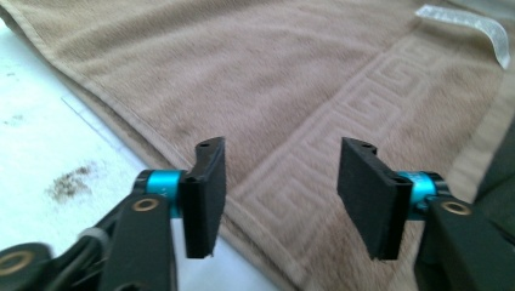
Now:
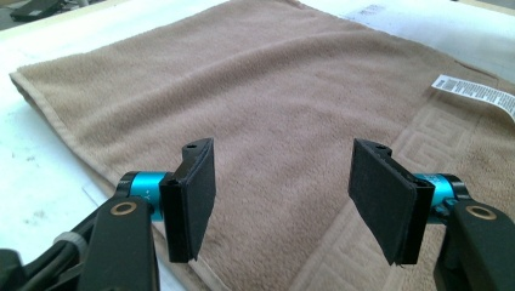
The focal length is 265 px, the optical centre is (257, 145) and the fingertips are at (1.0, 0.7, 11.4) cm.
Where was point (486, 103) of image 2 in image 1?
[468, 28]
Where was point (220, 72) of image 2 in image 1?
[202, 0]
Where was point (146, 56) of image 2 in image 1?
out of view
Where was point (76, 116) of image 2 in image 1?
[55, 35]
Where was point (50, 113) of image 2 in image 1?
[28, 29]
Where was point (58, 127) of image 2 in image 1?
[37, 43]
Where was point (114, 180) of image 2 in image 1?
[92, 88]
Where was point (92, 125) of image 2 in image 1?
[72, 42]
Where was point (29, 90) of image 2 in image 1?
[7, 6]
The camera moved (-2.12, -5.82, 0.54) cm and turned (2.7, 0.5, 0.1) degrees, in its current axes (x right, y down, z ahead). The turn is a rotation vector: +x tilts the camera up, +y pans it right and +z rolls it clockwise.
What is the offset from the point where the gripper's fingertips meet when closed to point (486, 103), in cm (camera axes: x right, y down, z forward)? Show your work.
In image 1: (468, 28)
Lens distortion: small
Corrected for the turn = (468, 28) rotated by (-2.7, -0.5, -0.1) degrees = (460, 43)
Disparity in y = 43 − 103 = -60 px
Pixels from centre = 43 − 145 = -102 px
Depth = (focal length × move down − pixels from centre × move ahead) ÷ disparity = (265 × (-5.82) − (-102) × 0.54) ÷ (-60) = (-1542.3 − (-55.08)) ÷ (-60) = -1487.22 ÷ (-60) = 24.8 cm
Right of the camera ≈ 21.7 cm
Down from the camera ≈ -4.0 cm
Offset = (right, down, depth) − fingertips = (21.7, -4.0, 24.8) − (1.0, 0.7, 11.4) = (20.7, -4.7, 13.4) cm
Between the fingers? no
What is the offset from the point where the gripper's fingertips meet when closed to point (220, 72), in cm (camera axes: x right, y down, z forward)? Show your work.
In image 1: (202, 0)
Lens distortion: small
Corrected for the turn = (202, 0) rotated by (-2.7, -0.5, -0.1) degrees = (201, 16)
Disparity in y = 16 − 72 = -56 px
Pixels from centre = 16 − 145 = -129 px
Depth = (focal length × move down − pixels from centre × move ahead) ÷ disparity = (265 × (-5.82) − (-129) × 0.54) ÷ (-56) = (-1542.3 − (-69.66)) ÷ (-56) = -1472.64 ÷ (-56) = 26.3 cm
Right of the camera = (x − centre x) × depth ÷ focal length = (220 − 257) × 26.3 ÷ 265 = -3.7 cm
Down from the camera = (y − centre y) × depth ÷ focal length = (72 − 145) × 26.3 ÷ 265 = -7.2 cm
Offset = (right, down, depth) − fingertips = (-3.7, -7.2, 26.3) − (1.0, 0.7, 11.4) = (-4.7, -7.9, 14.9) cm
Between the fingers? no
